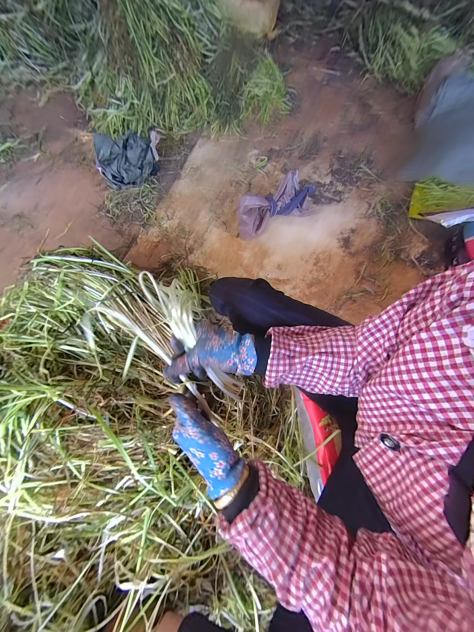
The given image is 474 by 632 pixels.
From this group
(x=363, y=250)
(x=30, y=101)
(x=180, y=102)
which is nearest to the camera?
(x=363, y=250)

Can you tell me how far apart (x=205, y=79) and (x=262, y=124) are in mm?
327

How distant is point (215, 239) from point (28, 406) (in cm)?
73.8

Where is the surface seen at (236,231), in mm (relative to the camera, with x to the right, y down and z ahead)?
(-2, -357, 885)

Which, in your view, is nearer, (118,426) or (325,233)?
(118,426)

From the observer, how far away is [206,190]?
0.936 metres

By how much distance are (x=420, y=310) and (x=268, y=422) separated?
0.434 m

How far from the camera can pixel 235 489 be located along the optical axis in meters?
0.245

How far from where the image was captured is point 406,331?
25.6 centimetres

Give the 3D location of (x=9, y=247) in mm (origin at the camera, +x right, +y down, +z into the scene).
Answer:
(-892, -267, 828)

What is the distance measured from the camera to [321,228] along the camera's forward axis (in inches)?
34.15

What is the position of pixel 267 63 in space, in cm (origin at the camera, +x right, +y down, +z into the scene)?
(16.6, -137.9, 115.1)

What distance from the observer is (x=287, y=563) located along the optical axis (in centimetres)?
21.8

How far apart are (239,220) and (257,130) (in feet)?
2.144

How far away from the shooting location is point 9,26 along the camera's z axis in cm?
103.9

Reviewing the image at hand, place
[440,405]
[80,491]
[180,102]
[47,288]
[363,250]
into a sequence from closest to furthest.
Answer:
[440,405]
[80,491]
[47,288]
[363,250]
[180,102]

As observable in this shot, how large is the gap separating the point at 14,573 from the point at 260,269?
38.80 inches

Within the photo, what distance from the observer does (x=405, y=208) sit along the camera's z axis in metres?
0.891

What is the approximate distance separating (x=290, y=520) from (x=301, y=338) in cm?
22.6

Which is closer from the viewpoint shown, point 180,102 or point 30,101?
point 180,102

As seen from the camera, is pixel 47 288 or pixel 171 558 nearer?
pixel 171 558

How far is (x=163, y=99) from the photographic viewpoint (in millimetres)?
988

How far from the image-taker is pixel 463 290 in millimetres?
192
